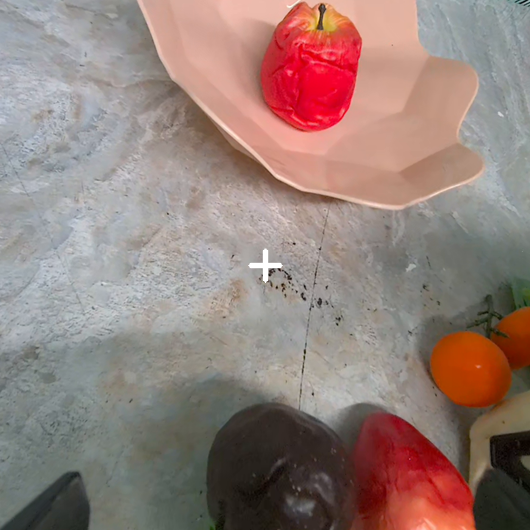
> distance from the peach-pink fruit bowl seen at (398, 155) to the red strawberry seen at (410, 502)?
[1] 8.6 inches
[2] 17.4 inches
1
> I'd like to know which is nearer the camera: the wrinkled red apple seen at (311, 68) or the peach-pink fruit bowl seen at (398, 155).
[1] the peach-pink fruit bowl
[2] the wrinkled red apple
2
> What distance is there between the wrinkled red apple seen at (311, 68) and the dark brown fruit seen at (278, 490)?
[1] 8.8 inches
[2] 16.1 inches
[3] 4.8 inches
1
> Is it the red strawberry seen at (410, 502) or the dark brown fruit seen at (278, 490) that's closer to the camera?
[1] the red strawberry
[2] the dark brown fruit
2
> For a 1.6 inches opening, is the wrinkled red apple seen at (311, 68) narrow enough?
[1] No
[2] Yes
1
